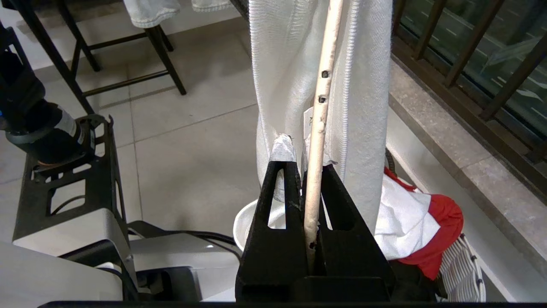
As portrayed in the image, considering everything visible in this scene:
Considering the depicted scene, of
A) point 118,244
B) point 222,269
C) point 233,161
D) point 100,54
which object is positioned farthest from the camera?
point 100,54

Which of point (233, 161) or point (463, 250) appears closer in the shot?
point (463, 250)

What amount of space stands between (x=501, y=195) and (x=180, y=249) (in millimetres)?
702

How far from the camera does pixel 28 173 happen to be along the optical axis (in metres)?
0.47

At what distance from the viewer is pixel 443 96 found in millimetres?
721

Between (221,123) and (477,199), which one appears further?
(221,123)

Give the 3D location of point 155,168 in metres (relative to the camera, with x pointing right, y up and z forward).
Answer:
(-0.473, -0.053, 1.089)

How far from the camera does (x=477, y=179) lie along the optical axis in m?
0.62

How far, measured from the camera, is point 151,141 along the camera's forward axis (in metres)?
1.17

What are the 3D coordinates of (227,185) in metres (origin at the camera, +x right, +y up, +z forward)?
(-0.176, -0.108, 1.011)

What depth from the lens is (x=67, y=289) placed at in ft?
0.93

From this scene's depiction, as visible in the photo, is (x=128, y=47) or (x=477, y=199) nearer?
(x=477, y=199)

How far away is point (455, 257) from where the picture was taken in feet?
1.66

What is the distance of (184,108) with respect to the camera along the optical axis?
1257mm

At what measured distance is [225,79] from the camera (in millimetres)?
1330

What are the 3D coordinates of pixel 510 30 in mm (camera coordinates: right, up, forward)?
(477, 253, 561)

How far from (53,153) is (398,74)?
86.4cm

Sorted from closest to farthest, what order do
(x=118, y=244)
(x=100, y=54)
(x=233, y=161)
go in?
(x=118, y=244) < (x=233, y=161) < (x=100, y=54)

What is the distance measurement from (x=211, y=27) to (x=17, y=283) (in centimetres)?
153.3

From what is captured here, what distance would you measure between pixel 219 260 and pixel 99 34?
1420mm

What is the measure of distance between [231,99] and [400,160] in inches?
29.52

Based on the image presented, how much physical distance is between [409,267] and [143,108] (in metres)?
1.24

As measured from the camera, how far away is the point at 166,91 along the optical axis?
1.34 meters
